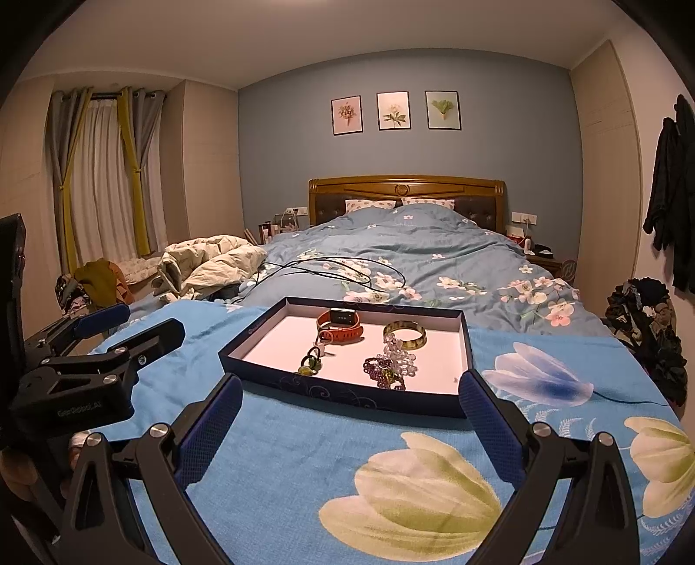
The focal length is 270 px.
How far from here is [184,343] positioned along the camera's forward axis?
376 millimetres

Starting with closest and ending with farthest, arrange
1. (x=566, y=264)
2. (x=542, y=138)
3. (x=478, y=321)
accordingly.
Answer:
(x=478, y=321), (x=542, y=138), (x=566, y=264)

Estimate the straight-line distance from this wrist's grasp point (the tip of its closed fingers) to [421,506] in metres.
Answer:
0.131

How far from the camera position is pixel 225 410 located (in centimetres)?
9.1

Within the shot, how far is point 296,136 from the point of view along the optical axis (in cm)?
233.4

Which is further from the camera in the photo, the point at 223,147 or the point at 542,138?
the point at 223,147

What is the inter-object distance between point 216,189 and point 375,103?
1.833 meters

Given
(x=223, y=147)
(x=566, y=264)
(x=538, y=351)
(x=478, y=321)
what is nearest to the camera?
(x=538, y=351)

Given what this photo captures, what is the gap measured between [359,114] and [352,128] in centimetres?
16.7

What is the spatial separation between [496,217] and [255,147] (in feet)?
8.479

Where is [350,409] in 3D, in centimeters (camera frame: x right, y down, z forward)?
(0.2, 11.1, 26.0)

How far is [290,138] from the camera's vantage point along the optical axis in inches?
92.90

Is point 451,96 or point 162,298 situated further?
point 451,96

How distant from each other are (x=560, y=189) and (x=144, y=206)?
391.7 cm

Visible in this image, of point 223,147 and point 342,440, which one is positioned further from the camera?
point 223,147

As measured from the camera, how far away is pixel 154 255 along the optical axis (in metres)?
2.121

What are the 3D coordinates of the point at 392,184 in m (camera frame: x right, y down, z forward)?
(0.383, -1.031, 2.177)

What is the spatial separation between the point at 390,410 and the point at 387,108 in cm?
255.4

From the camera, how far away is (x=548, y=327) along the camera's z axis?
550 mm

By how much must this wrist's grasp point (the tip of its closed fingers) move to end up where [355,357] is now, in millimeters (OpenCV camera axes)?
(7, 36, 214)

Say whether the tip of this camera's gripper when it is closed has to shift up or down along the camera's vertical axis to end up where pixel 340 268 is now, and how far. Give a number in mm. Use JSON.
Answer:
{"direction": "up", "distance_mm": 143}

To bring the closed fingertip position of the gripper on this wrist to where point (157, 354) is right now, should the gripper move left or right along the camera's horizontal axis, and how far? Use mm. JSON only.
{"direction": "left", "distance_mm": 104}

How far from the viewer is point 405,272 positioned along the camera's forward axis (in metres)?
1.019

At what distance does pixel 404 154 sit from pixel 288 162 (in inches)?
47.22

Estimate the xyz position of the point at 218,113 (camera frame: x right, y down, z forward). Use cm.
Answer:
(-142.6, -205.7, 211.9)

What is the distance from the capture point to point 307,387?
0.271m

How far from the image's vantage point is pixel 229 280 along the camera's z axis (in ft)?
2.965
